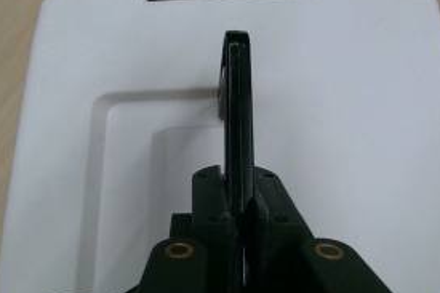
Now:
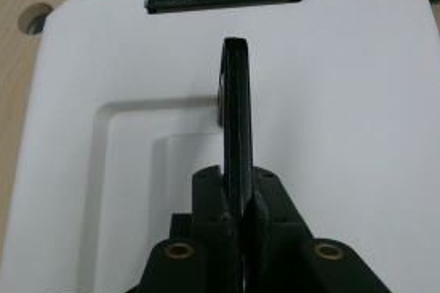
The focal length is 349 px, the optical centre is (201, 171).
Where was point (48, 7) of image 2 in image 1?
out of view
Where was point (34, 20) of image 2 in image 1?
out of view
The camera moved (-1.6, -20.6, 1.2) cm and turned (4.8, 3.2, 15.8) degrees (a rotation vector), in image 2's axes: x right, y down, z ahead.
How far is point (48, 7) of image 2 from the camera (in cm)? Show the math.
In image 1: out of view, so can't triangulate
Estimated depth ≈ 45.2 cm
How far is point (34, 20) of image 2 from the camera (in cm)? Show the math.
In image 1: out of view, so can't triangulate
Estimated depth ≈ 46.2 cm
